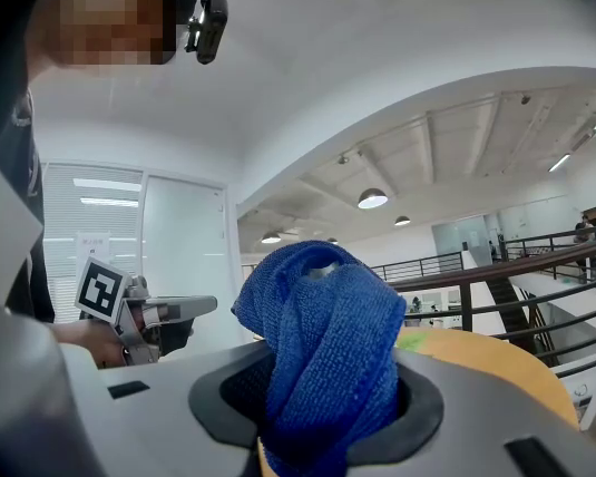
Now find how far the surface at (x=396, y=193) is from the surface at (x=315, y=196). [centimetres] They're about 302.3 centimetres apart.
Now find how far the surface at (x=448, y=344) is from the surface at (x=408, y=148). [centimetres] They're about 446.0 centimetres apart.
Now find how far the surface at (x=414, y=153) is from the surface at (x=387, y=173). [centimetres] They're about 101.1 centimetres apart.
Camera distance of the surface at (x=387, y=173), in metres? The camera is 4.391 metres from the surface at (x=387, y=173).
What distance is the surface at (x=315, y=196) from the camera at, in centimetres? The depth is 510.9 centimetres.
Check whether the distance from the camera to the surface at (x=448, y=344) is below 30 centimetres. no
